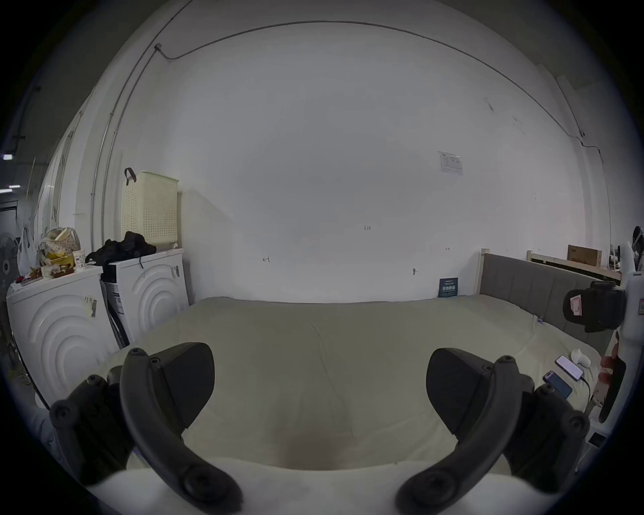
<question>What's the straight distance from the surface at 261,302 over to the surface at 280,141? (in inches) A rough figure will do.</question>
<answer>42 in</answer>
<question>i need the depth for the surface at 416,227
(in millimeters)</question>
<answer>1145 mm</answer>
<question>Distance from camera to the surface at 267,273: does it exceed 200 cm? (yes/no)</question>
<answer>no</answer>
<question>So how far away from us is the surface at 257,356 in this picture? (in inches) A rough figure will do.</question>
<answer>23 in</answer>
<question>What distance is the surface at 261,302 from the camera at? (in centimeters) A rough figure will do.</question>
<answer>117 cm</answer>
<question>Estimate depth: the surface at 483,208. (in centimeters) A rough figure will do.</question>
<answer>110 cm</answer>
